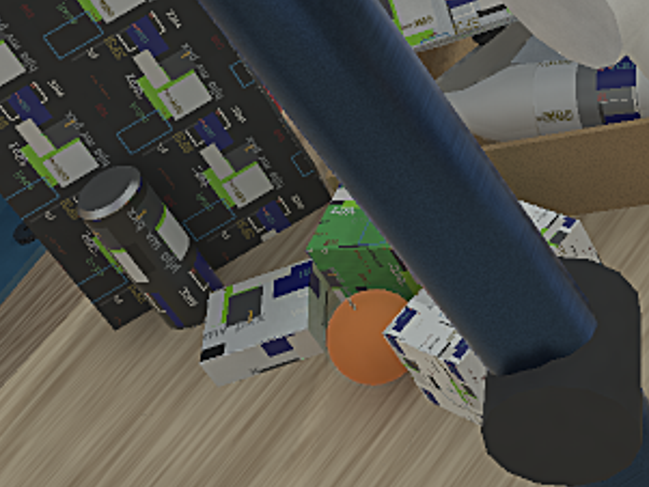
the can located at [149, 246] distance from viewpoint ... 122.0cm
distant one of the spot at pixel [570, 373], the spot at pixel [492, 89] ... the spot at pixel [492, 89]
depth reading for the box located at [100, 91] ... 120.0cm
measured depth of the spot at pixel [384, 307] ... 110.3cm
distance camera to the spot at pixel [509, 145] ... 112.6cm
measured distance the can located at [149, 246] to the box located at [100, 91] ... 11.8cm
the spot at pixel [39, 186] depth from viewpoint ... 123.0cm
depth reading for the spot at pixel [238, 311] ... 121.8cm
